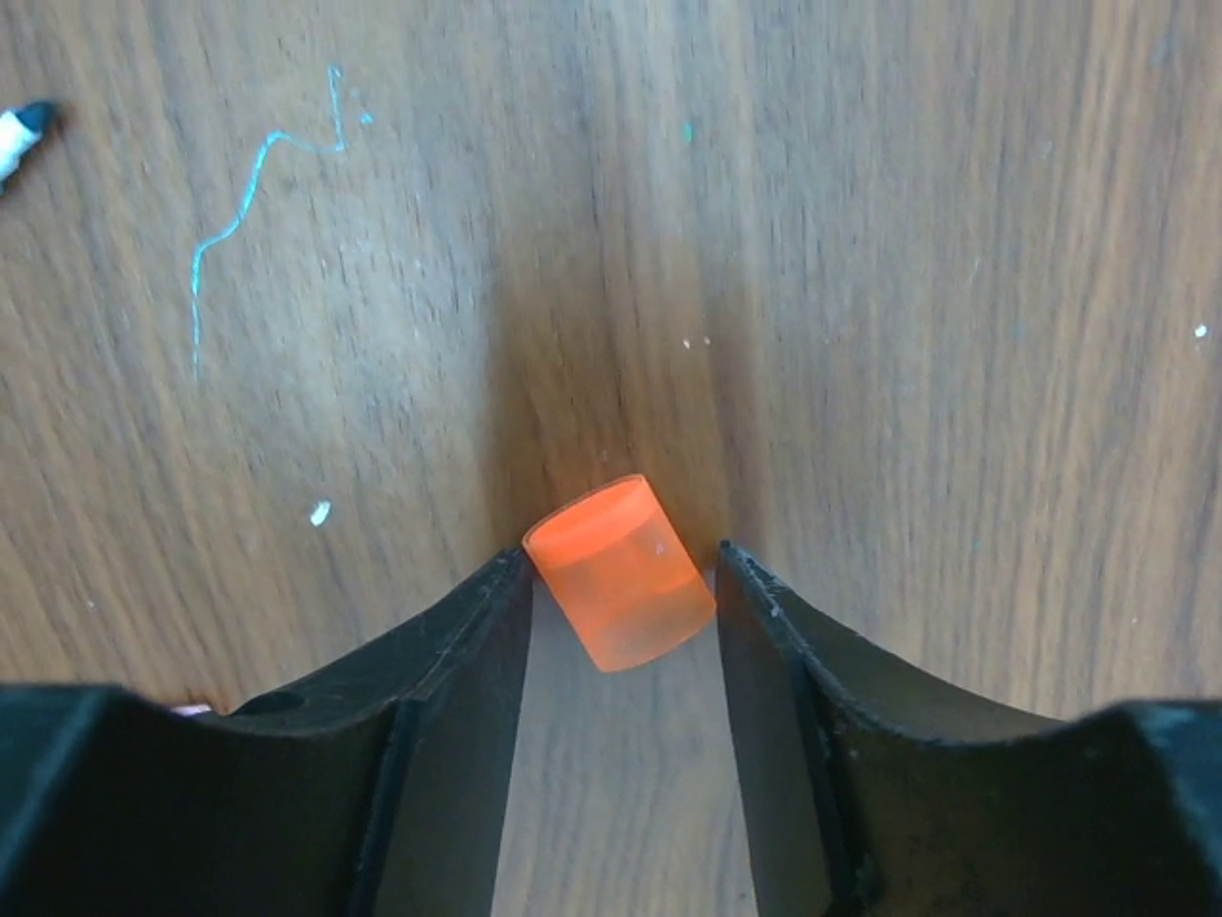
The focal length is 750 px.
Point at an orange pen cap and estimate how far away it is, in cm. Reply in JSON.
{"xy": [621, 568], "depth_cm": 14.4}
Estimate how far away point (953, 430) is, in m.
0.149
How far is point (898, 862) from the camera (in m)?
0.057
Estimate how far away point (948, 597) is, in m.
0.162
